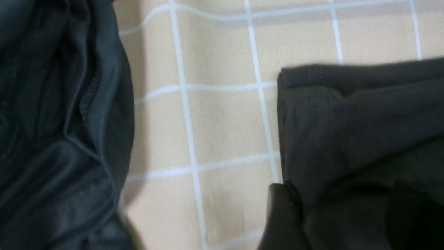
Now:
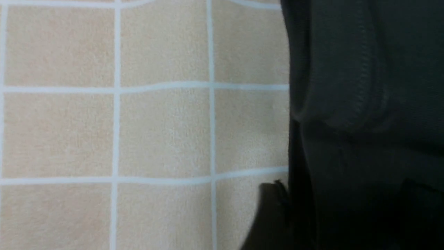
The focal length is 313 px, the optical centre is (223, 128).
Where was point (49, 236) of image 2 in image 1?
out of view
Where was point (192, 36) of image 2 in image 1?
out of view
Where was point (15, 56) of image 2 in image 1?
out of view
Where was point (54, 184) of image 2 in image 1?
out of view
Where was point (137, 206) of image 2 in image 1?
out of view
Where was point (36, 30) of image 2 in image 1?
out of view
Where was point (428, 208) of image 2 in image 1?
on the gripper
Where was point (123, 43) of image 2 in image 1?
out of view
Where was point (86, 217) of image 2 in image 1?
out of view
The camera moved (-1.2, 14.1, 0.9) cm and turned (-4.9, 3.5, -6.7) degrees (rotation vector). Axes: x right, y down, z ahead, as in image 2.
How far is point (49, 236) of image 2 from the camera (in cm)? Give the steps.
In image 1: out of view, so can't triangulate
Depth by eye ≈ 13.5 cm
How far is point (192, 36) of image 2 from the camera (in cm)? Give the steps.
In image 1: out of view, so can't triangulate
Depth by eye ≈ 14.6 cm
